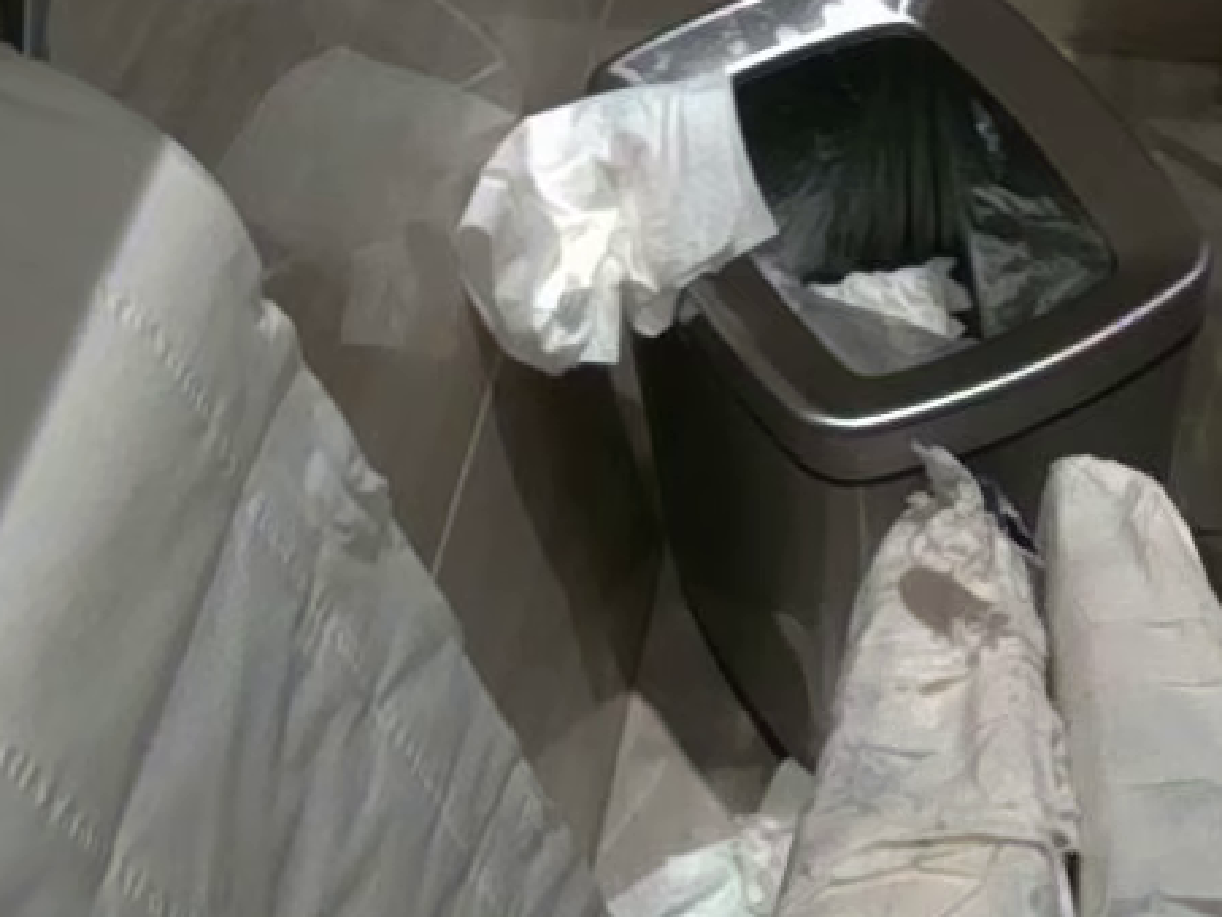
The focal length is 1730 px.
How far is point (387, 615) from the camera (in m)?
0.274
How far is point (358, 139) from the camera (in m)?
0.484
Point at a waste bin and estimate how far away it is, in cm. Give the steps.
Pixel: (947, 160)
Opposite edges: (653, 446), (1144, 151)
Size in pixels = sqrt((1144 - 653)^2 + (446 - 151)^2) = 573 px
Physical size: about 21.9 cm
Distance = focal length * physical size / size in pixels = 1730 * 21.9 / 573 = 66.1 cm
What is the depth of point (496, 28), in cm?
59.4
